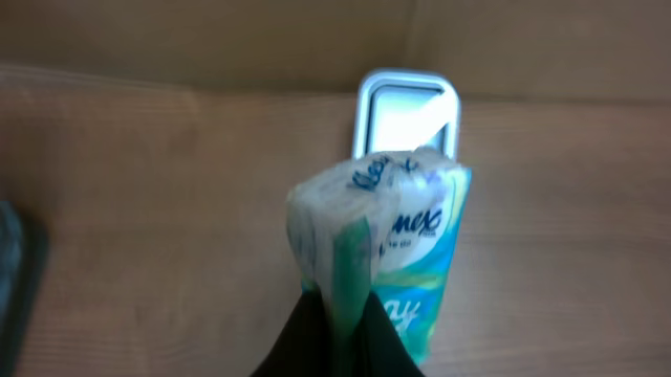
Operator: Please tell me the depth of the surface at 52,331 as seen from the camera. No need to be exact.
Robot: Looks like 34cm.
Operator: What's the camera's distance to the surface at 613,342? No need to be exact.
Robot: Its depth is about 33cm.
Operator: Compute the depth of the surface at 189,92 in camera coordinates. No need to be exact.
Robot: About 41cm.
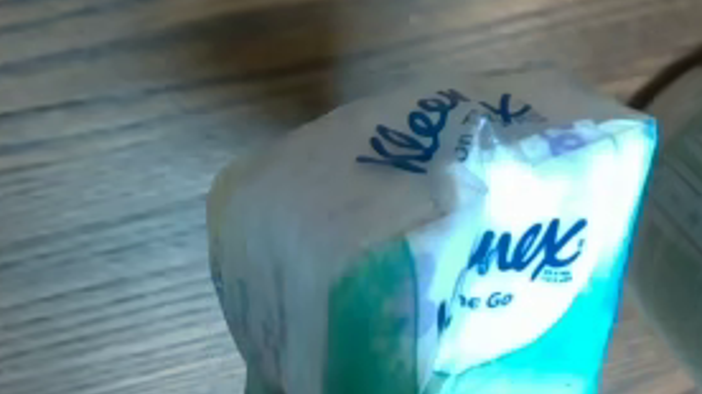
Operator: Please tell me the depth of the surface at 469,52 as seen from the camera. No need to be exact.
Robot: Looks like 15cm.
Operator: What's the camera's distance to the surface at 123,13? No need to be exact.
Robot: Its depth is about 13cm.
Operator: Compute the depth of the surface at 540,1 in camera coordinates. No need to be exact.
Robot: About 15cm.
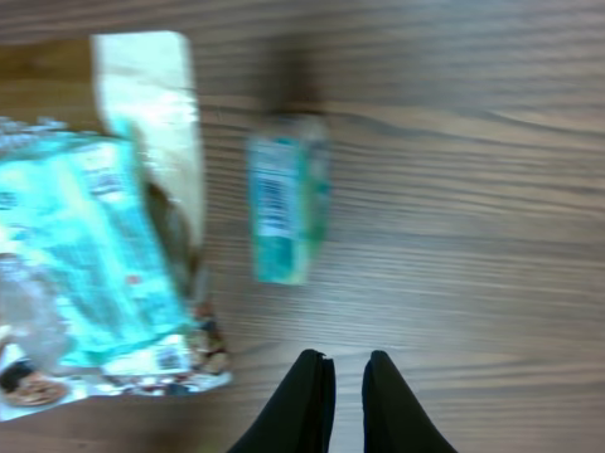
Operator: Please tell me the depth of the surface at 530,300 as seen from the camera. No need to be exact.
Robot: Looks like 25cm.
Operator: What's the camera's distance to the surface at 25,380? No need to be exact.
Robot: Its depth is about 28cm.
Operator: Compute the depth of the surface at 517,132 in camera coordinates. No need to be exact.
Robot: About 20cm.
